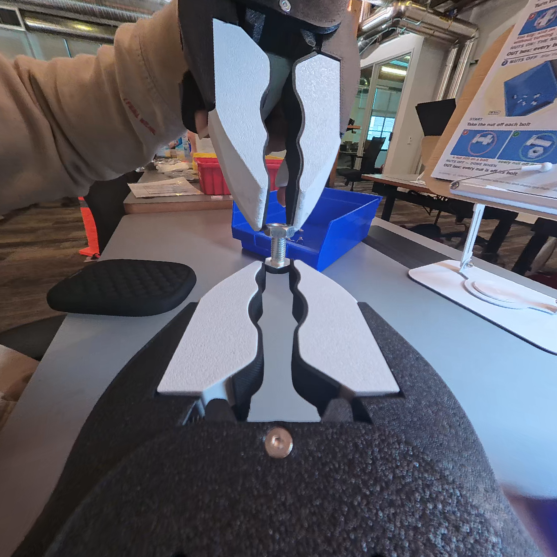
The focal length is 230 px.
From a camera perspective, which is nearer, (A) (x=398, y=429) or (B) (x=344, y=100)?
(A) (x=398, y=429)

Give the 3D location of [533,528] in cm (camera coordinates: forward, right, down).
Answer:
(14.9, 16.3, 15.9)

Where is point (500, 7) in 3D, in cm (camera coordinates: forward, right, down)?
(341.7, 325.1, -395.9)

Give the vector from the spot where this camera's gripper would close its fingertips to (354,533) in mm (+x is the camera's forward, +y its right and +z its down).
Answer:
(-106, 13, 50)

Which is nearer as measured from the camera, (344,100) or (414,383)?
(414,383)

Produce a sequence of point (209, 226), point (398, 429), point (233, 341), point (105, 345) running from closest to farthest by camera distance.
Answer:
point (398, 429), point (233, 341), point (105, 345), point (209, 226)

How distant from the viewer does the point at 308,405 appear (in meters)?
0.212

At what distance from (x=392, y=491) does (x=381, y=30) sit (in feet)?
17.710

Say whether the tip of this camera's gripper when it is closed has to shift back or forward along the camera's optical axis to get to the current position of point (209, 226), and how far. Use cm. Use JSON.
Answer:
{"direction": "forward", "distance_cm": 48.0}

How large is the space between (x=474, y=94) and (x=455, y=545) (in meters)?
0.527

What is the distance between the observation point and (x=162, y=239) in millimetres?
532

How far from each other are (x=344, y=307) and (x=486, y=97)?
46.3cm

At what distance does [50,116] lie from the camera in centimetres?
19.6

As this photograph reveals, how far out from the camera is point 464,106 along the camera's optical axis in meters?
0.365

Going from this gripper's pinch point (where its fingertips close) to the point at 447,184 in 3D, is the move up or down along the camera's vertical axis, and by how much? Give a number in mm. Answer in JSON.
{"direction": "up", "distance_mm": 144}

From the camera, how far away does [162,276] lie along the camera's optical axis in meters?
0.356

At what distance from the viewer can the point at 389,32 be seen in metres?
4.303

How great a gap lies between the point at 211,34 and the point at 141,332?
0.281 metres

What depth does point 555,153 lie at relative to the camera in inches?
11.02

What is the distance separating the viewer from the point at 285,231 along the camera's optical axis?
0.381 ft

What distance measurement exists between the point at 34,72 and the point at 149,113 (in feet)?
0.316

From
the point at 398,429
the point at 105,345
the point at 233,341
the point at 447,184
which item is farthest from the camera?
the point at 447,184

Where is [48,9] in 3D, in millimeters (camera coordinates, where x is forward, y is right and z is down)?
(3911, -3852, -4498)

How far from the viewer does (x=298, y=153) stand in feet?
0.385

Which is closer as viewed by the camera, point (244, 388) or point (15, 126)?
point (244, 388)

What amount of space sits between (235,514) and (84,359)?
28.4 cm

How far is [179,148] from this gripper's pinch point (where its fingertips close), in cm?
169.1
